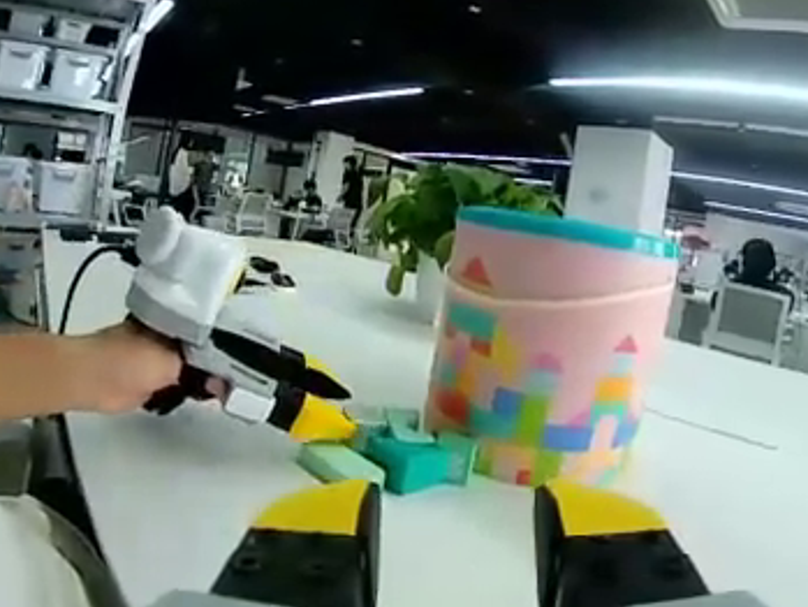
Question: Teleop here, how wide is the bucket located at 552,327 so I can set the jaws? Roughly is fine. Reply in plain English.
Answer: In reality, the bucket located at 552,327 is 18 cm wide.

Question: Depth of the bucket located at 552,327 from the viewer? Roughly is fine. Reply in plain English.
Answer: The depth of the bucket located at 552,327 is 33 cm.

